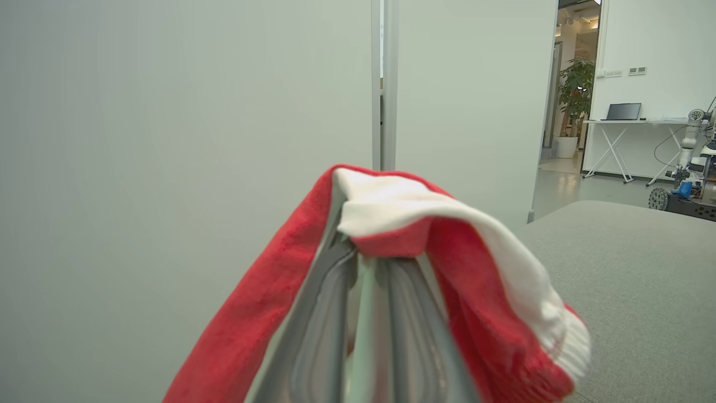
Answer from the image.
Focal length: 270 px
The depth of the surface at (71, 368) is 0.506 m.
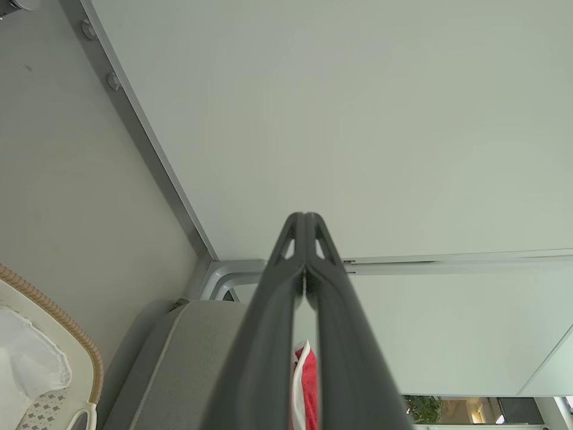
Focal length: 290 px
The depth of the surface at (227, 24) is 0.554 m.
